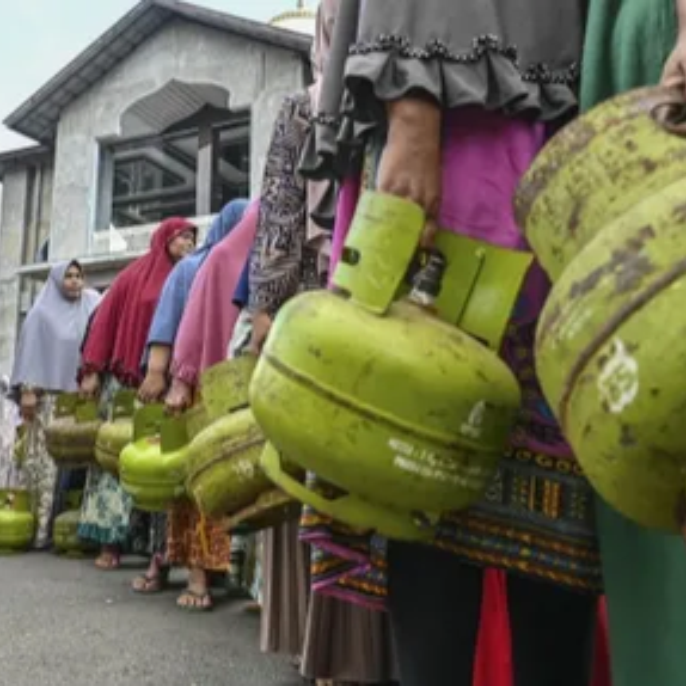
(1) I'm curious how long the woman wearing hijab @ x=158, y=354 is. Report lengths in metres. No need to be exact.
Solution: 1.4 m
